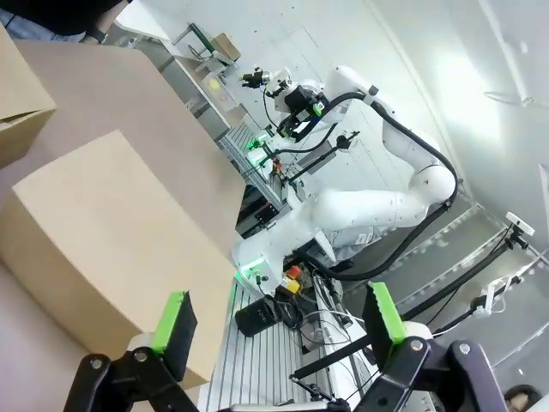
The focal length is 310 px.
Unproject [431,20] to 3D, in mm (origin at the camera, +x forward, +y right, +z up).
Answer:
(2215, 1436, 1744)

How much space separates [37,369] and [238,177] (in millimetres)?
869

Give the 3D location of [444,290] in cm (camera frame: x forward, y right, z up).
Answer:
(55.4, 34.7, -16.3)

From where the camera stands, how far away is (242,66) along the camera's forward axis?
3.158 metres

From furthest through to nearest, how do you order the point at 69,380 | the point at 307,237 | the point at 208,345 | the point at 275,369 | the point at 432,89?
the point at 432,89
the point at 307,237
the point at 275,369
the point at 208,345
the point at 69,380

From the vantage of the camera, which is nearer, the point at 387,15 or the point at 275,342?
the point at 275,342

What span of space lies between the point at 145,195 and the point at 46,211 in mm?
148

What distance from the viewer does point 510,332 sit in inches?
63.85

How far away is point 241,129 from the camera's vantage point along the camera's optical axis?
2.273m

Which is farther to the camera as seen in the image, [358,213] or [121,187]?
[358,213]

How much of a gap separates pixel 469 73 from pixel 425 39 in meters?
0.598

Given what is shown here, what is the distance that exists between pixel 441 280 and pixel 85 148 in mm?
2981

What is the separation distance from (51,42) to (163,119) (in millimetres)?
354

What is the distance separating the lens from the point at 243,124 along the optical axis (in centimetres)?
238.5

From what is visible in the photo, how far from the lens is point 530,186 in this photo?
216.2 centimetres

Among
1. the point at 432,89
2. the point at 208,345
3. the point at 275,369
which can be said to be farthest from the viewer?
the point at 432,89

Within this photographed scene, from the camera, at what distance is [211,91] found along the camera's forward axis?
1.901 m

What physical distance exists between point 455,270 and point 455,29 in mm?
2191

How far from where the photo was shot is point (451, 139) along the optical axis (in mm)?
3127

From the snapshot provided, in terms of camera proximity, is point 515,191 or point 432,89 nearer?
point 515,191

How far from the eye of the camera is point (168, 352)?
3.98 inches

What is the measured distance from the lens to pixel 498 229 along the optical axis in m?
2.640

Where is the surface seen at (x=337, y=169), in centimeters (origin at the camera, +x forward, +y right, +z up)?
(354.7, 73.4, 47.7)
